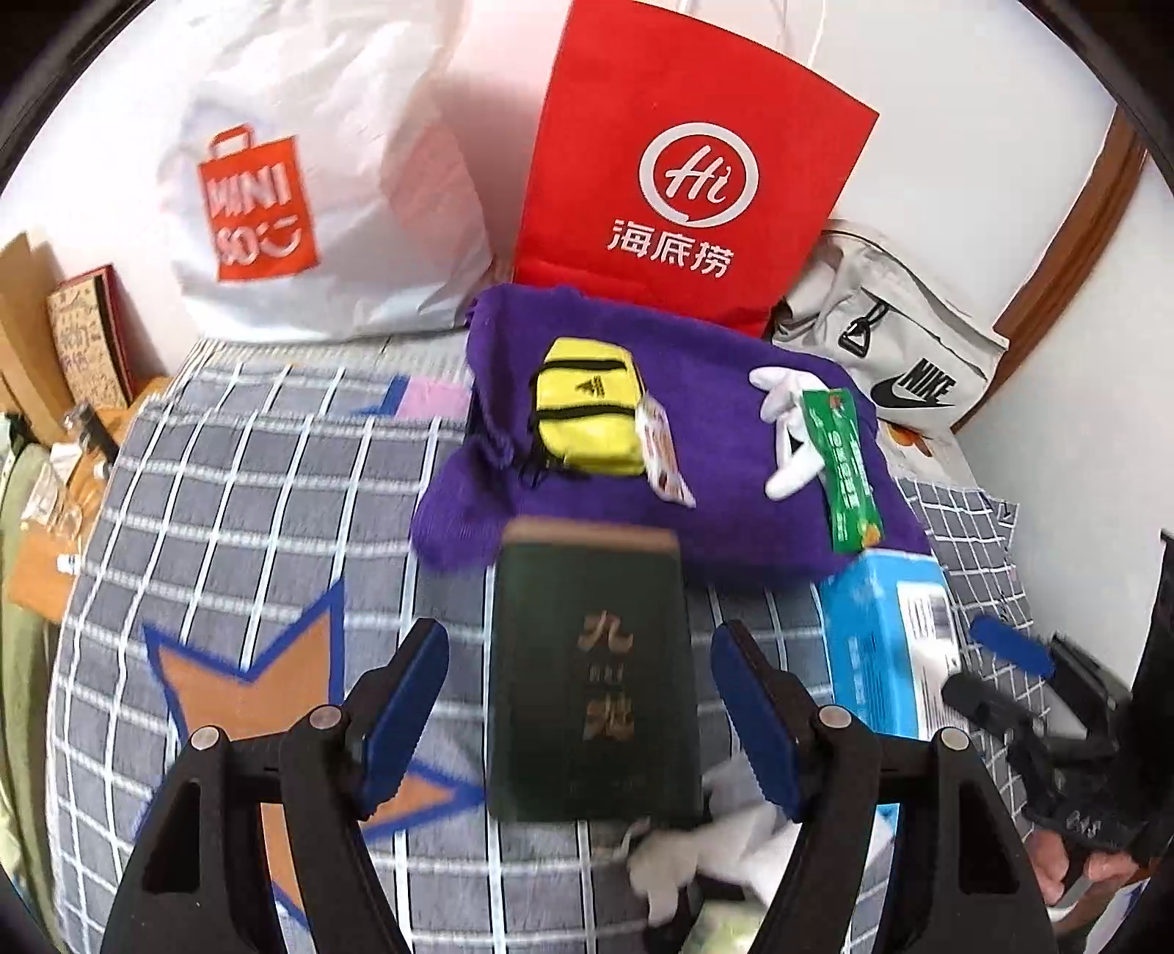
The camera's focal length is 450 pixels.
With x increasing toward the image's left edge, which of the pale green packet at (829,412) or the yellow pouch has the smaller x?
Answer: the pale green packet
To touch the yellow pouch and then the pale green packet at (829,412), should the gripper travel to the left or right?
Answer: right
